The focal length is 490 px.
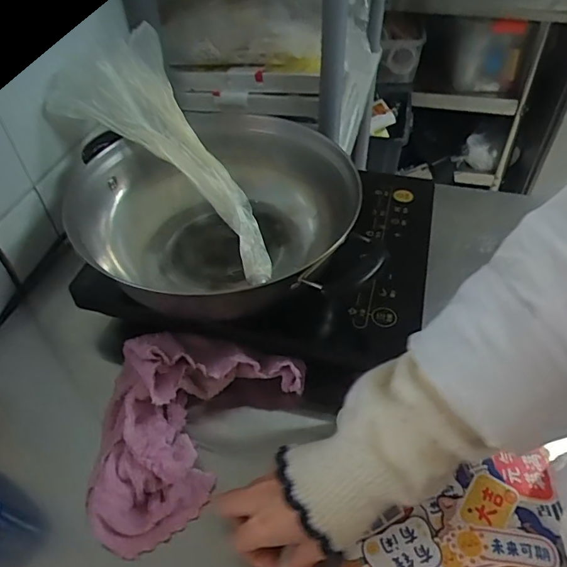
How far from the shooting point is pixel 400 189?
59.2 centimetres

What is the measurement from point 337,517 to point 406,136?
4.693ft

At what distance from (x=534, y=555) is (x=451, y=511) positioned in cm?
6.3

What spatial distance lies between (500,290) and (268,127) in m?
0.35

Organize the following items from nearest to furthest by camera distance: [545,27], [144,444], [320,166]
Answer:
[144,444]
[320,166]
[545,27]

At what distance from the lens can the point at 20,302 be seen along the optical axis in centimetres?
57.4

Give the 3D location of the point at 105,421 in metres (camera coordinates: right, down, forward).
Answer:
(-0.162, 0.125, 0.441)

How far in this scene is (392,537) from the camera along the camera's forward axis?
380 millimetres

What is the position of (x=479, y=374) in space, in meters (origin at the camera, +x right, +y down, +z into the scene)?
(0.125, 0.058, 0.308)

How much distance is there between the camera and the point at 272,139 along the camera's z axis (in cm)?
55.6

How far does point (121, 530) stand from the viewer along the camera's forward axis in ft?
1.25

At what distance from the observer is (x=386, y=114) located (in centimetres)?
161.7

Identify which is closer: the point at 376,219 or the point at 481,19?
the point at 376,219

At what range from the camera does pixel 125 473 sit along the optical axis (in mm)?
391

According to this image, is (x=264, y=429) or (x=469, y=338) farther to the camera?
(x=264, y=429)

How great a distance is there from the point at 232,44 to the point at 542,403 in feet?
2.14

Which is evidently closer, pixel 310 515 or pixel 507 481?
pixel 310 515

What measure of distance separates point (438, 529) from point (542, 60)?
1.55 meters

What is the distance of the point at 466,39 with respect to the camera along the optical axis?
1500mm

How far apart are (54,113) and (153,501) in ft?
1.38

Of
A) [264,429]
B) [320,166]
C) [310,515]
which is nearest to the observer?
[310,515]

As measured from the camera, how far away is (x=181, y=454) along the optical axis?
15.66 inches

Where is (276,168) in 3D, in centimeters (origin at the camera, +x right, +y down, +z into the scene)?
(-0.8, -13.1, 55.6)
